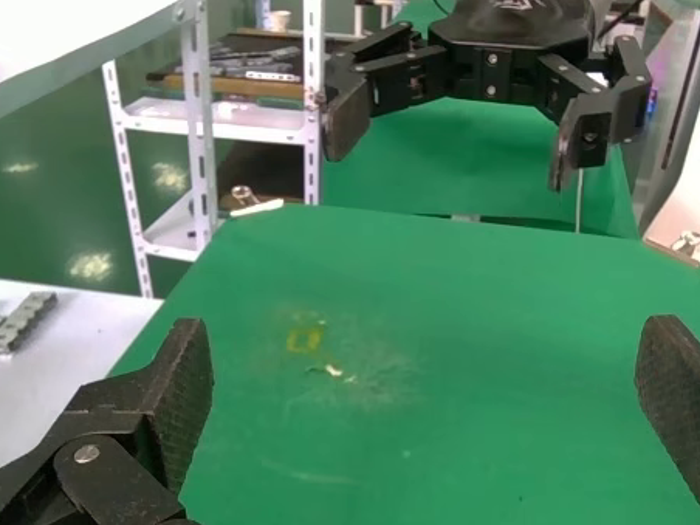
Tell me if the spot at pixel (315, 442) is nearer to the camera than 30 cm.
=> no
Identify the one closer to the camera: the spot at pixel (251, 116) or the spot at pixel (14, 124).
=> the spot at pixel (251, 116)
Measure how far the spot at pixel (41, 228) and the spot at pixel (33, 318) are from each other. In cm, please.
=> 164.4 cm
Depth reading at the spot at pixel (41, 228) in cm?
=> 232.6 cm
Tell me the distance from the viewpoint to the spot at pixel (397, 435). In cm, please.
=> 55.1 cm
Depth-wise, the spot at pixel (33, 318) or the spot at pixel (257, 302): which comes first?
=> the spot at pixel (257, 302)
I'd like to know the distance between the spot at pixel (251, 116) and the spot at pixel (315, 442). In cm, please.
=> 109.7 cm
